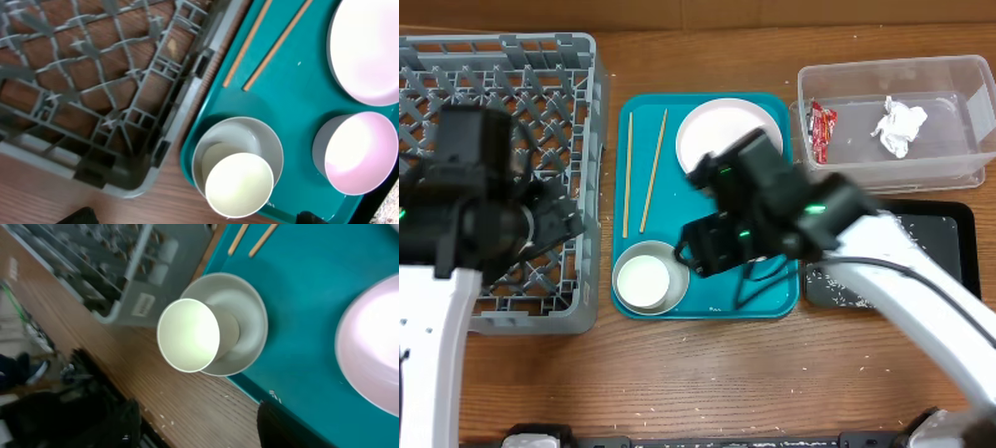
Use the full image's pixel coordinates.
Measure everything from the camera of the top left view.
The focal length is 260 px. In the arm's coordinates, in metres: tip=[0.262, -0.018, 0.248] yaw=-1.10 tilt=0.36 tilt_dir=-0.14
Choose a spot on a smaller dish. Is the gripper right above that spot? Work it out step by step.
Smaller dish: at (359, 152)
Spot straight below the gripper: (161, 139)
Error right in the picture ~ 0.307 m
Error up in the picture ~ -0.046 m
Picture right, in the arm's axes = (cos(yaw), sin(yaw)) = (cos(-1.10), sin(-1.10)) = (0.454, -0.891)
Picture up, in the arm's axes = (-sin(yaw), cos(yaw)) = (0.891, 0.454)
Move = error right * picture right + error up * picture up = 0.307 * (0.454, -0.891) + (-0.046) * (0.891, 0.454) = (0.098, -0.294) m
New position = tip + move = (0.262, -0.018) + (0.098, -0.294) = (0.360, -0.312) m
Distance to move = sqrt(0.098**2 + (-0.294)**2) = 0.310 m
Lined up (within 0.02 m)? 0.310 >= 0.02, so no
